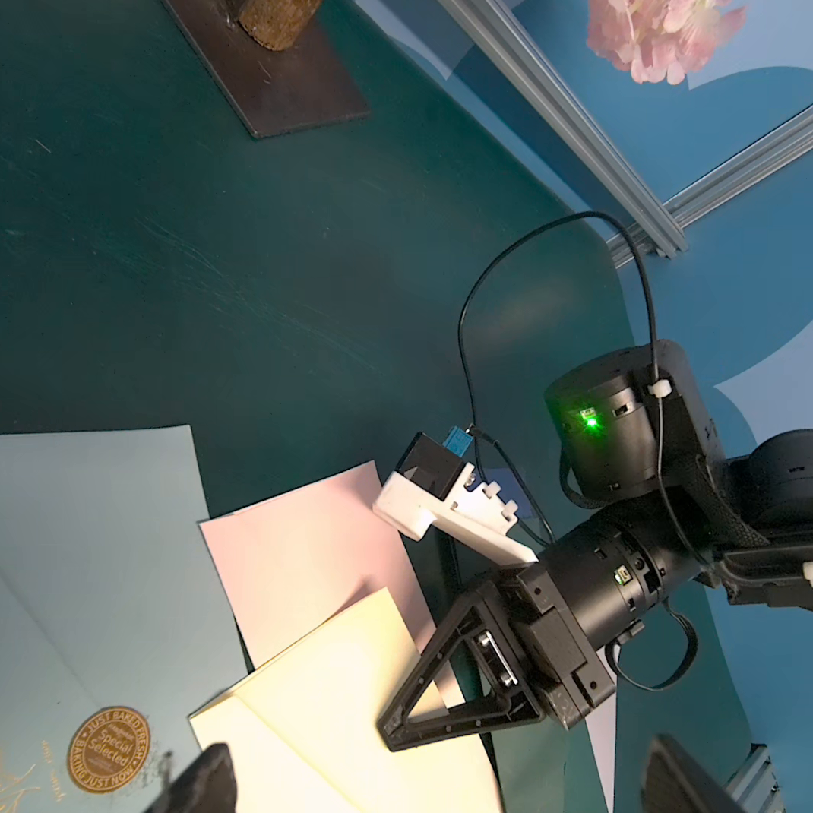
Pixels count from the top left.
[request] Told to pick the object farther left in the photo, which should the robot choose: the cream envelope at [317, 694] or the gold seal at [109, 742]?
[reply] the gold seal
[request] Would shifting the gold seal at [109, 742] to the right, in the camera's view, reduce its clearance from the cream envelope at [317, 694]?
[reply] yes
